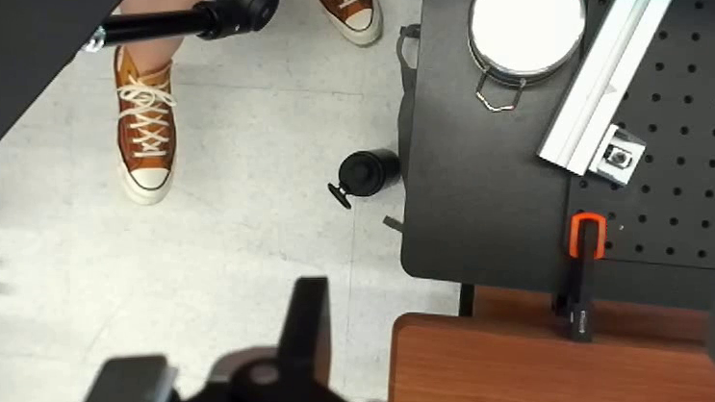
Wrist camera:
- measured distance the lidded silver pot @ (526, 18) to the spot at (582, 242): 0.6 feet
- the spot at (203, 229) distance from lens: 5.1 feet
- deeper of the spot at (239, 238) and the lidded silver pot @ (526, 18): The spot at (239, 238)
